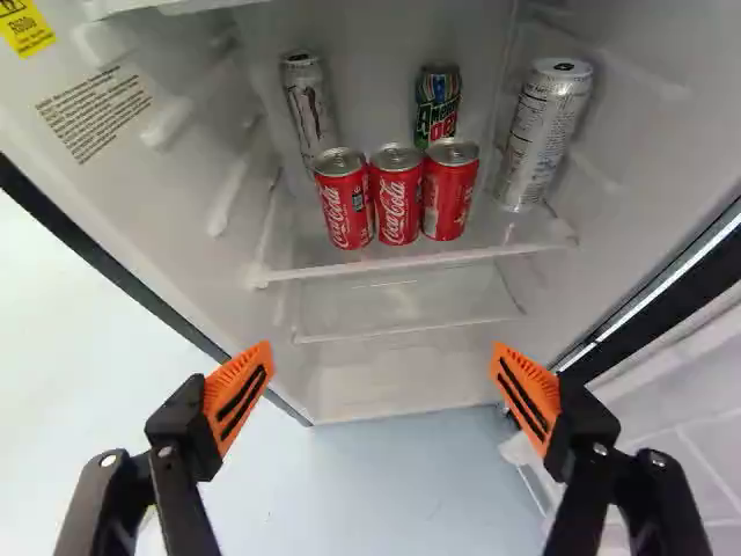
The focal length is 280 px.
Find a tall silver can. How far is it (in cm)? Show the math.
Position in the image: (545, 132)
Opposite edges: (512, 121), (567, 145)
Size in the image = sqrt((567 - 512)^2 + (145 - 121)^2) = 60 px
Real size: about 6.3 cm
Distance from the camera = focal length * real size / size in the image = 280 * 6.3 / 60 = 29.4 cm
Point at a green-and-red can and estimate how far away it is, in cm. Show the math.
Position in the image: (438, 105)
Opposite edges: (416, 105), (458, 107)
Size in the image = sqrt((458 - 416)^2 + (107 - 105)^2) = 42 px
Real size: about 6.0 cm
Distance from the camera = focal length * real size / size in the image = 280 * 6.0 / 42 = 40.0 cm
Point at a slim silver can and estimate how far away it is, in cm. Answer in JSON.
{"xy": [307, 105], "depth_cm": 34.9}
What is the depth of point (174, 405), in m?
0.112
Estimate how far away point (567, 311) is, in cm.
37.0
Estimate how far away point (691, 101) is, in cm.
19.2
